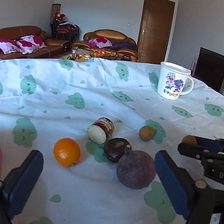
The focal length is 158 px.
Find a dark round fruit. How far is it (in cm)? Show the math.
Pixel: (117, 149)
Edge pixels: (106, 158), (124, 138)
Apparent size = sqrt((124 - 106)**2 + (158 - 138)**2) = 27 px
True size ~ 3.8 cm
Distance = focal length * true size / apparent size = 158 * 3.8 / 27 = 22.2 cm
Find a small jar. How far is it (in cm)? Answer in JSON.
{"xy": [101, 132], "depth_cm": 23.4}
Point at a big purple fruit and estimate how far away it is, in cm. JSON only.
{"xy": [136, 170], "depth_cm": 16.1}
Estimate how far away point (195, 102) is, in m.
0.418
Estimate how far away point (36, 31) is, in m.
3.054
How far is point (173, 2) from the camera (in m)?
3.228
